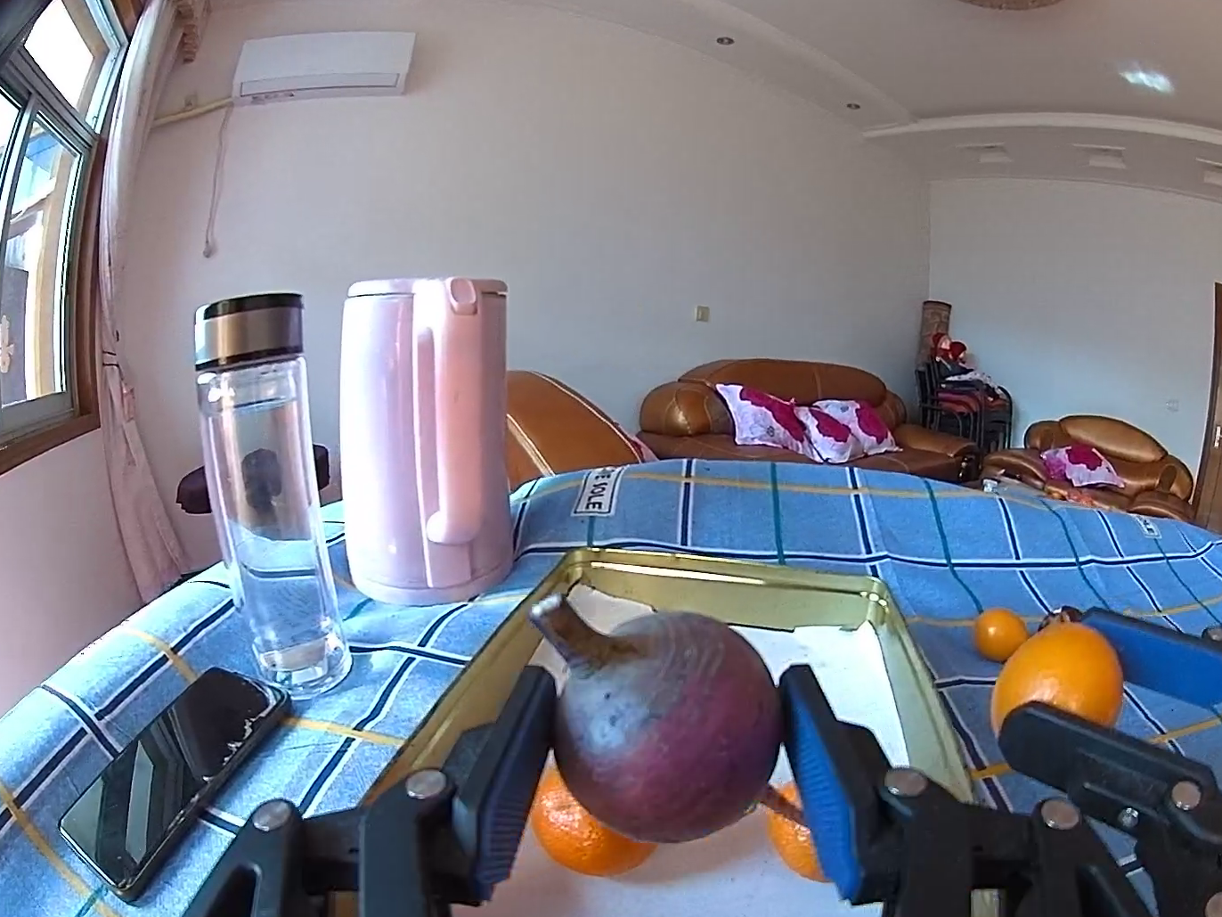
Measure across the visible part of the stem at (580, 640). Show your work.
True size ≈ 1.9 cm
Edges: (533, 607), (611, 662)
Apparent size = √((611 − 533)² + (662 − 607)²) = 95 px
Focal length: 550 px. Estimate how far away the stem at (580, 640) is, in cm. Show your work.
Depth = focal length × true size ÷ apparent size = 550 × 1.9 ÷ 95 = 11.0 cm
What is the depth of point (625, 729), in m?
0.094
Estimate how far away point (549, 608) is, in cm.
9.9
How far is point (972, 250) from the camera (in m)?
3.617
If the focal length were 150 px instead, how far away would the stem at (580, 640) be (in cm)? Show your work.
Depth = focal length × true size ÷ apparent size = 150 × 1.9 ÷ 95 = 3.0 cm
